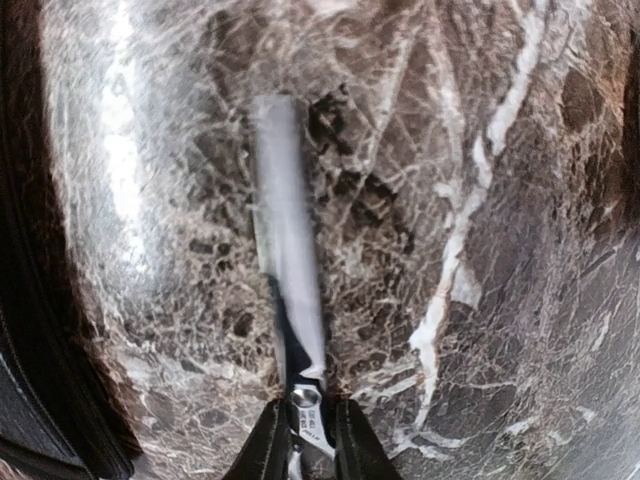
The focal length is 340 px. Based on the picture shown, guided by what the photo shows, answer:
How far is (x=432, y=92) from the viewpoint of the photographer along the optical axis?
0.217 feet

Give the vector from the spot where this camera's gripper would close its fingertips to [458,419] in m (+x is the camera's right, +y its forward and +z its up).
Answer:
(0.049, 0.004, -0.008)

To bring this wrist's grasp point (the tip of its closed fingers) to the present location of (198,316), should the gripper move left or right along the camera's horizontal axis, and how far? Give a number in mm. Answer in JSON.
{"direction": "left", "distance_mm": 29}

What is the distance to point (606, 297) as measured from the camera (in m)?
0.084

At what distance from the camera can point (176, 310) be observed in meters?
0.082

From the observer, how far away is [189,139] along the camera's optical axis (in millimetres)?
69

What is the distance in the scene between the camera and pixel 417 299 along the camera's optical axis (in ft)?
0.269

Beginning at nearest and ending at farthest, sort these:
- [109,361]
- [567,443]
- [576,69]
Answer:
[576,69] → [109,361] → [567,443]

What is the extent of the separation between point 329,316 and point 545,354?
7.5 cm

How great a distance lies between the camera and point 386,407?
9.4 centimetres

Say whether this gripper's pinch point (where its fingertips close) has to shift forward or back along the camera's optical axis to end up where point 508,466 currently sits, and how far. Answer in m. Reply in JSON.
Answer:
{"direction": "forward", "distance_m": 0.018}

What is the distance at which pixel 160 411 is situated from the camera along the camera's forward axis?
95 mm

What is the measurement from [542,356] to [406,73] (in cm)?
9.6

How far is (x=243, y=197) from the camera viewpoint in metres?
0.073

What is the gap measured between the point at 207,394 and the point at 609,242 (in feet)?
0.432

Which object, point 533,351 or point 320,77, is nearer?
point 320,77

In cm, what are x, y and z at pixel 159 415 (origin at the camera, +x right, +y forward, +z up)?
(-5.0, 9.6, -5.8)

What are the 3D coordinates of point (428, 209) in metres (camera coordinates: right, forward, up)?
(0.027, 0.075, 0.007)

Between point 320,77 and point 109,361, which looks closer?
point 320,77

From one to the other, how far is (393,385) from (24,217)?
0.382ft

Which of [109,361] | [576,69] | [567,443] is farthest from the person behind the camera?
[567,443]

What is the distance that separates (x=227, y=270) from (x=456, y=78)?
0.224 feet

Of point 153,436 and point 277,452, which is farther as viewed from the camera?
point 153,436

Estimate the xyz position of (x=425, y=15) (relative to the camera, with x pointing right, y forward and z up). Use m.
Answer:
(0.025, 0.060, 0.049)

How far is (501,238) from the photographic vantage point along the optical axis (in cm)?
7.7

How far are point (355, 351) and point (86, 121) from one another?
8.9cm

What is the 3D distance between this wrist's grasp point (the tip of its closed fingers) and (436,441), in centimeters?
4.8
